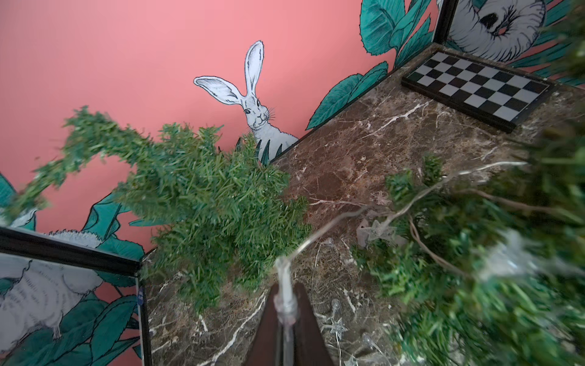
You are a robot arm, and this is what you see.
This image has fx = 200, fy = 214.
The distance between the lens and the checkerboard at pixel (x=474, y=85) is 51 centimetres.
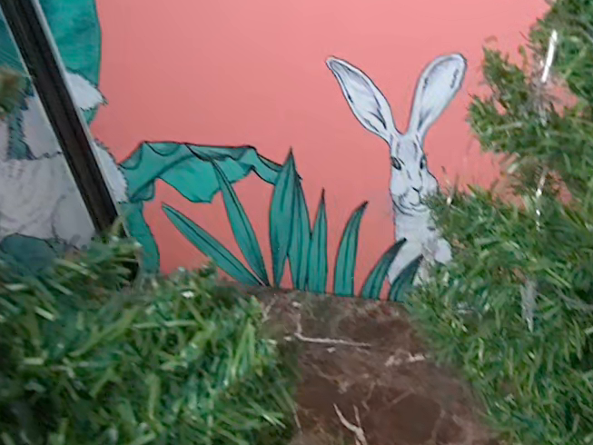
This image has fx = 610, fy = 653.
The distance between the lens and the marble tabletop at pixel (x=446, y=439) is 56 centimetres.
